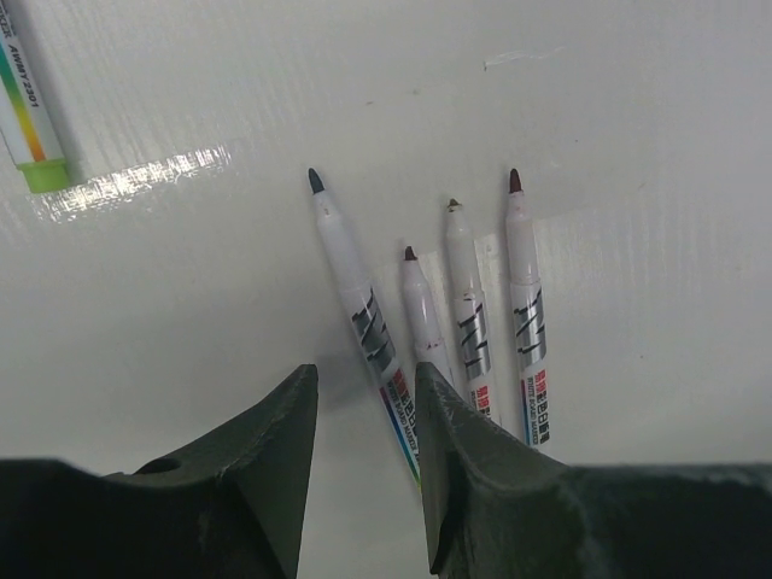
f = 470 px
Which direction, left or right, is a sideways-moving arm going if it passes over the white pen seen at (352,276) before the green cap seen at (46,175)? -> left
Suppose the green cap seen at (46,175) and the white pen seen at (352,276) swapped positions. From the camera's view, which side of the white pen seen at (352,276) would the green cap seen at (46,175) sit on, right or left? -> right
